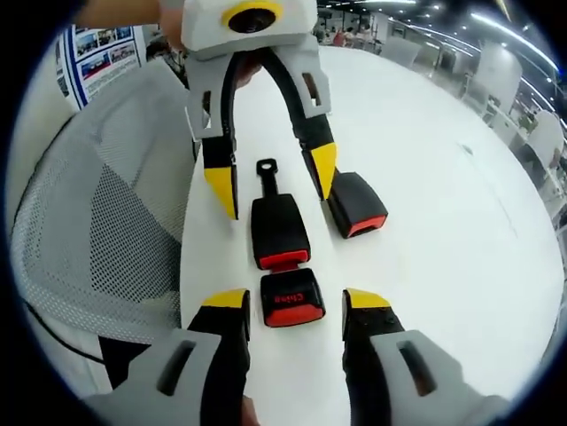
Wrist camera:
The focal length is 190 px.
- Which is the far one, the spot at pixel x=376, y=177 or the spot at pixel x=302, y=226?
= spot at pixel x=376, y=177
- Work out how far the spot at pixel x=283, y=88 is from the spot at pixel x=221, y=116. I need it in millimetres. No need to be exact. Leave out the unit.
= 50
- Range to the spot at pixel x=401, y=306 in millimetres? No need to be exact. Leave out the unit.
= 154
